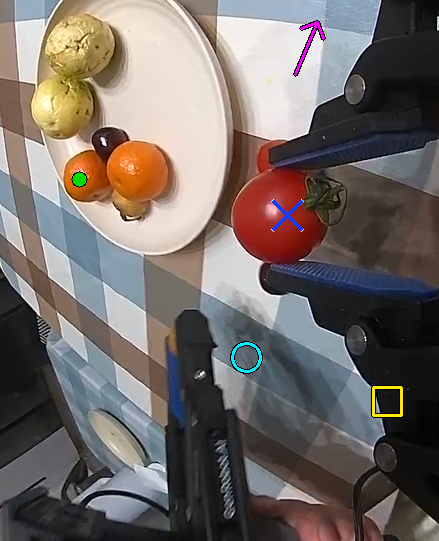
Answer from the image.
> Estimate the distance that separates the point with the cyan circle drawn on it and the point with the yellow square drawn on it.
Roughly 240 mm.
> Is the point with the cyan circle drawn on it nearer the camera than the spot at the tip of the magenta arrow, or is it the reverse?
The spot at the tip of the magenta arrow.
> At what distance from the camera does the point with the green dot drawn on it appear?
Roughly 274 mm.
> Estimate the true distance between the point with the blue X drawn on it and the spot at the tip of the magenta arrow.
Roughly 117 mm.
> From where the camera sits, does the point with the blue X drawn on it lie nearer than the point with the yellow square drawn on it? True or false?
False.
